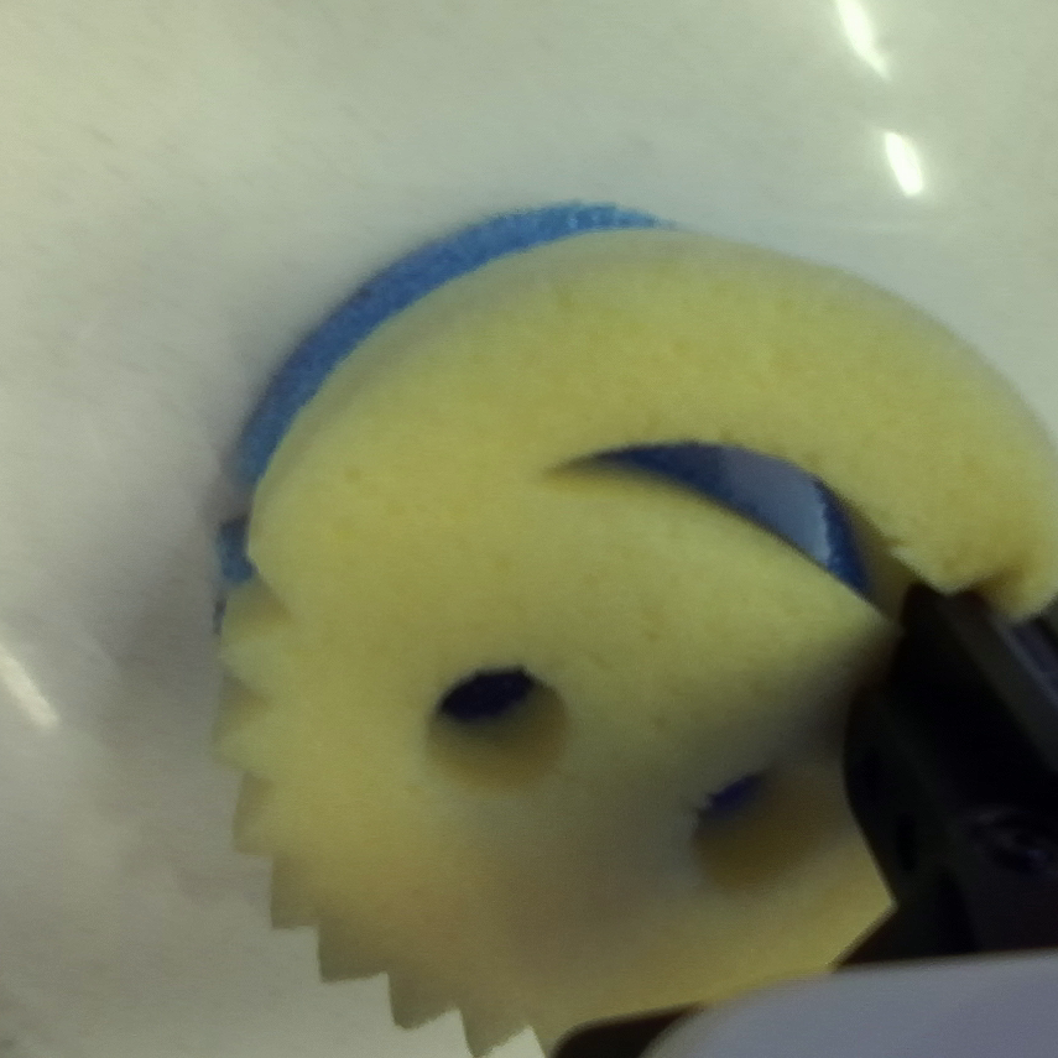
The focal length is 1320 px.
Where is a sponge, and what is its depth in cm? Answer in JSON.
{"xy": [650, 540], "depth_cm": 13.8}
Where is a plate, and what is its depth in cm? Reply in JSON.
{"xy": [81, 985], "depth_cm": 18.6}
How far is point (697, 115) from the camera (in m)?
0.163
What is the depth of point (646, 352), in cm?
12.8
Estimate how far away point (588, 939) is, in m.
0.163
